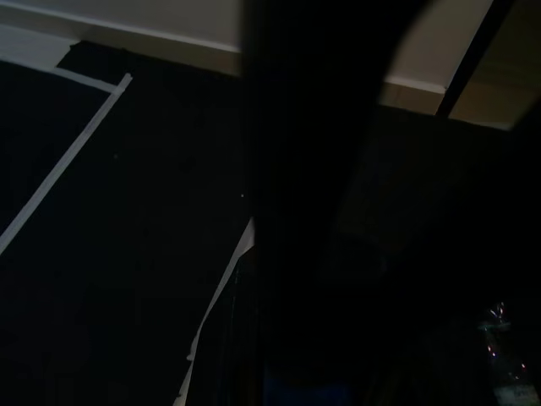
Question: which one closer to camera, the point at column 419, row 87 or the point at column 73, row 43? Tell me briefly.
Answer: The point at column 419, row 87 is nearer.

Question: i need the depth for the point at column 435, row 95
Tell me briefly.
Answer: Close to 765 mm.

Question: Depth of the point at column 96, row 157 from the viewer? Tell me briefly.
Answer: The camera is 869 mm from the point at column 96, row 157.

